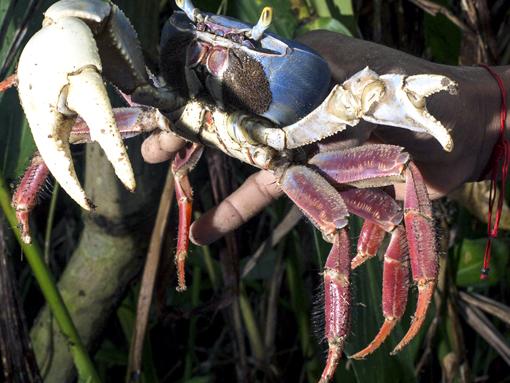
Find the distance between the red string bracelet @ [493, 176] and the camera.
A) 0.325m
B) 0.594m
A
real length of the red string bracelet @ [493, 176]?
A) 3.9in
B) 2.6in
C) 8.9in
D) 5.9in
A
